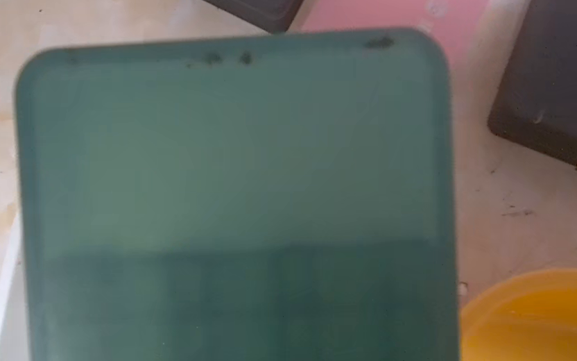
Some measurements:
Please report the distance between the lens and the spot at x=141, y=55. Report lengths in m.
0.068 m
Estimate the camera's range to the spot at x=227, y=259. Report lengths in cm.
6.7 cm
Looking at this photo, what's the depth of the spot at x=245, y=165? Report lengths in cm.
6.8 cm
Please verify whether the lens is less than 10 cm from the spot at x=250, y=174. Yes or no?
yes
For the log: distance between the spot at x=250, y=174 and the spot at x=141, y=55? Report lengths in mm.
23 mm
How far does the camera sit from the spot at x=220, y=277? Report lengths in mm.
66 mm
